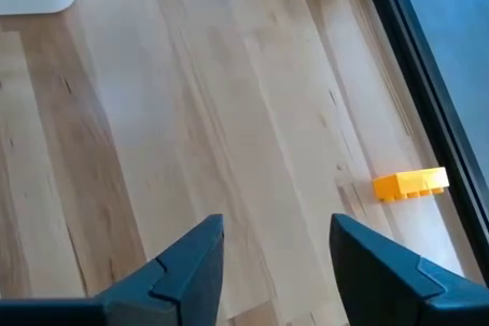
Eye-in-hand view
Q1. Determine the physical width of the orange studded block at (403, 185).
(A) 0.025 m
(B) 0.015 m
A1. A

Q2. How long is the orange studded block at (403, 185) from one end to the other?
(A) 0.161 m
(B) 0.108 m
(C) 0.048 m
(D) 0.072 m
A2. D

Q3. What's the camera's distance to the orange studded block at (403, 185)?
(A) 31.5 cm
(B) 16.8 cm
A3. A

